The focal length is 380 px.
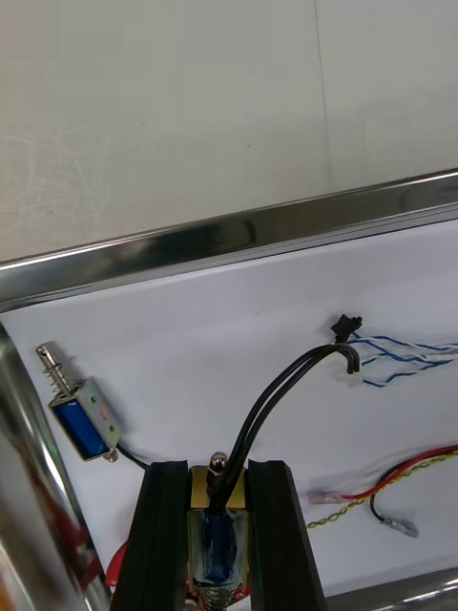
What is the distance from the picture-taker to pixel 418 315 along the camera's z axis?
17.1cm

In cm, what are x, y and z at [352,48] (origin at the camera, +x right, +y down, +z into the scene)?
(4.9, -9.2, 13.8)

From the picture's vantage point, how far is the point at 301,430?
18.1 centimetres

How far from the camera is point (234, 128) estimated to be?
140 millimetres

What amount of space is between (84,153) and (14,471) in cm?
13.0

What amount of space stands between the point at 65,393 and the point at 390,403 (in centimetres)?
15.1

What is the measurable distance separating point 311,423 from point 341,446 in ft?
0.07

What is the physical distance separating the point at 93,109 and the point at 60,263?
0.189 ft

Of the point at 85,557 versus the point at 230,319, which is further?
the point at 85,557

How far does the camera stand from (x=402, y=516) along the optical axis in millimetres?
207

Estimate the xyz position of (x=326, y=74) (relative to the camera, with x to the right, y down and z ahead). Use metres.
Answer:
(0.040, -0.083, 0.139)

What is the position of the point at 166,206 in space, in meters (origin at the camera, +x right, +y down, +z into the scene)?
(-0.021, -0.035, 0.145)

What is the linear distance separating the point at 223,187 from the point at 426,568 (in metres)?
0.25

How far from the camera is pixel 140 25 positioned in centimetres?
12.7

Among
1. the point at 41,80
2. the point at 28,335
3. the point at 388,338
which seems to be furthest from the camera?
the point at 388,338

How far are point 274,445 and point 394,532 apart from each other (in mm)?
100

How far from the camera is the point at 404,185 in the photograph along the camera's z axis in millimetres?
125

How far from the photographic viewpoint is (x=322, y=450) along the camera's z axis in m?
0.19

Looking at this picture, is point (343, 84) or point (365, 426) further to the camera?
point (365, 426)

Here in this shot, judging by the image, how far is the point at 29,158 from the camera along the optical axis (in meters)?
0.14

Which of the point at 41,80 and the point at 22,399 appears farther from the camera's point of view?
the point at 22,399

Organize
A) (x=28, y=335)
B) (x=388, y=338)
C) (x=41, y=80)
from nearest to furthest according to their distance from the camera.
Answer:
(x=41, y=80), (x=28, y=335), (x=388, y=338)

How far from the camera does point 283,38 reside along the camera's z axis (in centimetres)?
13.4
